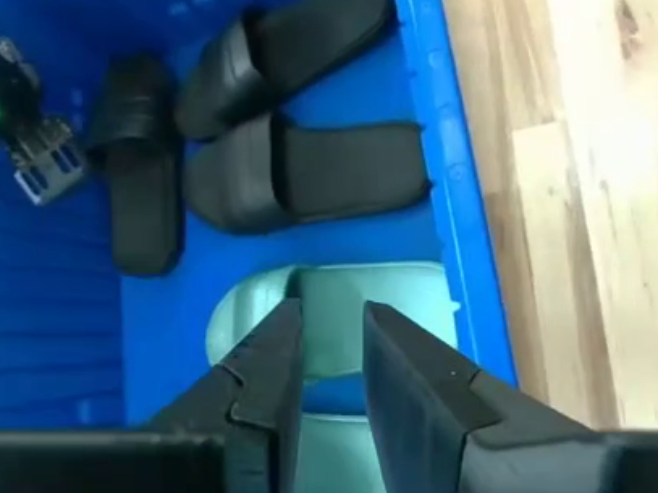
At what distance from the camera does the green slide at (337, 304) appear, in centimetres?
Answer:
45.7 cm
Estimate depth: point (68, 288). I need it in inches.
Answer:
19.9 in
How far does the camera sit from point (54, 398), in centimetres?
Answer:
45.6 cm
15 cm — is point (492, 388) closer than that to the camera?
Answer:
Yep
